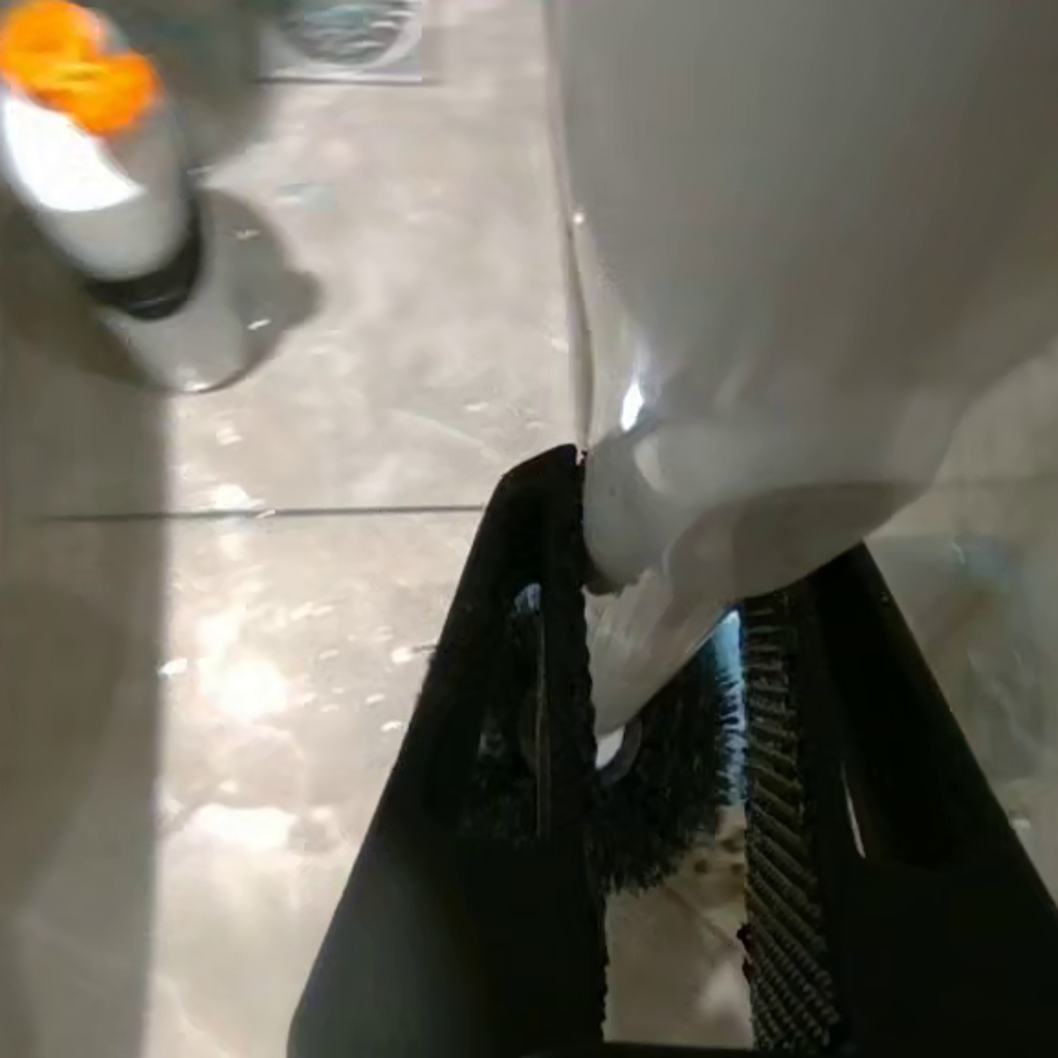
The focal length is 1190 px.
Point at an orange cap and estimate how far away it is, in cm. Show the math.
Position in the image: (46, 43)
Edge pixels: (46, 103), (100, 22)
Size in pixels = √((100 − 46)² + (103 − 22)²) = 97 px
True size ≈ 3.1 cm
Distance = focal length × true size / size in pixels = 1190 × 3.1 / 97 = 38.0 cm
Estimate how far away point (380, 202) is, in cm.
65.4
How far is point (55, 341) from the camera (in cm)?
61.8
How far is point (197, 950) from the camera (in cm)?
59.5
